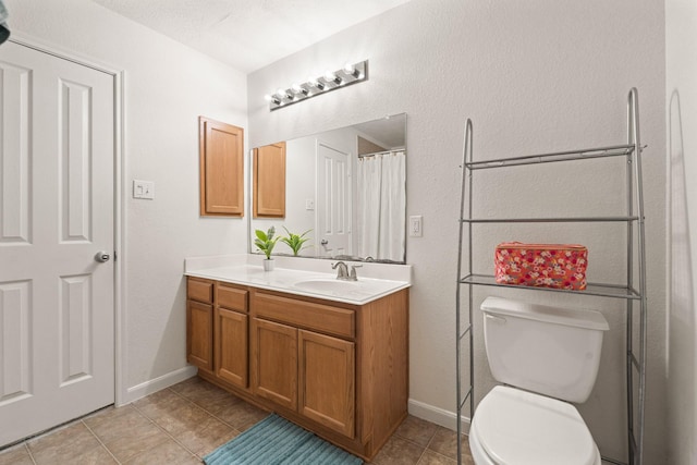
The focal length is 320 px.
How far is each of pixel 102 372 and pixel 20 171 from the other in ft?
3.91

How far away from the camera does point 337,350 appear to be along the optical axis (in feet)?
4.89

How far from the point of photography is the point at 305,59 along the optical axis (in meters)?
2.30

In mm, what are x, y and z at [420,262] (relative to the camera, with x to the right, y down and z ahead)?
(414, 174, 1809)

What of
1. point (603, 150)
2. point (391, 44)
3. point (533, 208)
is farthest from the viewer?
point (391, 44)

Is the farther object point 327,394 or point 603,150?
point 327,394

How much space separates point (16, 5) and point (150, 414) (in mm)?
2263

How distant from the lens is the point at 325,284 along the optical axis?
1911 mm

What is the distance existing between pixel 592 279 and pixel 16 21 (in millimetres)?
2998

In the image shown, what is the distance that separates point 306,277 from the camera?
6.97 ft

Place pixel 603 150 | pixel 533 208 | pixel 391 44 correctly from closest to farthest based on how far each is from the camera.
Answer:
pixel 603 150 → pixel 533 208 → pixel 391 44

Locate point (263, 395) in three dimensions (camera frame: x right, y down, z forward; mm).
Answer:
(-481, 920, 1782)

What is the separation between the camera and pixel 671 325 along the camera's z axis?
119 cm

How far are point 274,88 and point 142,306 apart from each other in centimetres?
183

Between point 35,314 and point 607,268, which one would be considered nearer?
point 607,268

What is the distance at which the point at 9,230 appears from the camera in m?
1.57

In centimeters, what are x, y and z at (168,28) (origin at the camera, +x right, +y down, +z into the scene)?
(-118, -133, 207)

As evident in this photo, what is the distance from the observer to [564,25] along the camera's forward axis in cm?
143

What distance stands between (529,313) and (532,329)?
0.23 ft

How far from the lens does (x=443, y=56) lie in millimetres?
1729

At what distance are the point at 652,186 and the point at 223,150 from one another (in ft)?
8.38

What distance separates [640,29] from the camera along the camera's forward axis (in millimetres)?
1284
